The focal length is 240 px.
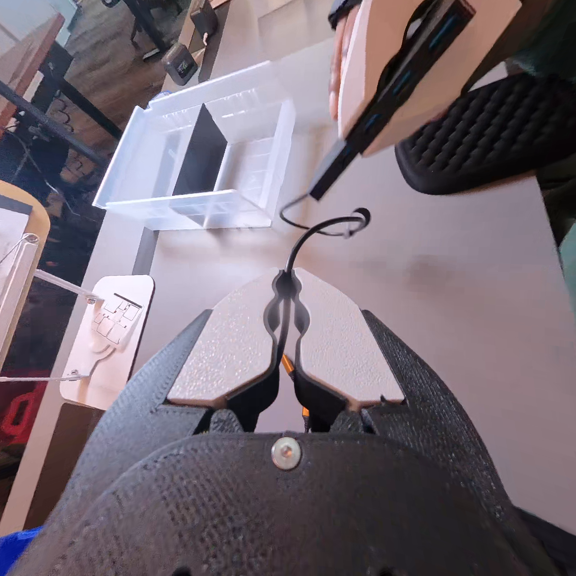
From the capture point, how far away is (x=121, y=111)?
8.077ft

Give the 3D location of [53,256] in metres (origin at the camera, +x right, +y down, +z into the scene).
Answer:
(-1.551, -0.211, 1.596)

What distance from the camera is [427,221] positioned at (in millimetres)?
292

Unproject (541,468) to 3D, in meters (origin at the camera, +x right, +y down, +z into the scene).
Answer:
(0.207, 0.147, 0.197)

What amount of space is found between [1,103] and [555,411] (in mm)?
2221

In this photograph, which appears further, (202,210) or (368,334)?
(202,210)

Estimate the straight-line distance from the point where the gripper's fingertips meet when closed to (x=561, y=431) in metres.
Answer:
0.265

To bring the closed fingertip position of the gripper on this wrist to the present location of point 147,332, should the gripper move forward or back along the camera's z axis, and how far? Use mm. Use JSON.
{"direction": "forward", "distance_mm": 259}

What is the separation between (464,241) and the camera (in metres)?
0.270

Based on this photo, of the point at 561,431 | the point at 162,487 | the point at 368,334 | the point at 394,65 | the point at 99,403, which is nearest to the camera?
the point at 162,487

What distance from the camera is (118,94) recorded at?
8.563ft

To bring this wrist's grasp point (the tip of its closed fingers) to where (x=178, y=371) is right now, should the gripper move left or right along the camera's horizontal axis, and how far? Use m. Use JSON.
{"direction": "left", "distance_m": 0.032}

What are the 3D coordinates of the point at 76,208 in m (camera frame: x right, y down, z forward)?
(-1.652, -0.621, 1.891)

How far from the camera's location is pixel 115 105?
256.1cm

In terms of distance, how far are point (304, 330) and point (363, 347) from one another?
2.1cm

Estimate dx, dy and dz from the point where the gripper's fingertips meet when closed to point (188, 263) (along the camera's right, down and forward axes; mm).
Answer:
(-172, -34, 274)

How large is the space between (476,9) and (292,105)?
0.319 metres

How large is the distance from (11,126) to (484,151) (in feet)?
7.538

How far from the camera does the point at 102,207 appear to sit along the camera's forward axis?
0.397 metres

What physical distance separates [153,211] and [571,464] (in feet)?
1.779

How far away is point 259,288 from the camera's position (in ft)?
0.354

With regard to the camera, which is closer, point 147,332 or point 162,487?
point 162,487

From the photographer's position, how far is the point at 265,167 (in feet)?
1.376

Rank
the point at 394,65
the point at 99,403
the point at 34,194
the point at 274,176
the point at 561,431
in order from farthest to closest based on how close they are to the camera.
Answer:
the point at 34,194 > the point at 99,403 > the point at 274,176 > the point at 561,431 > the point at 394,65

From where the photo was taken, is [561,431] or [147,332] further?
[147,332]

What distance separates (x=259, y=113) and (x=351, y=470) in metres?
0.488

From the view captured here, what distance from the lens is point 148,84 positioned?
7.956 feet
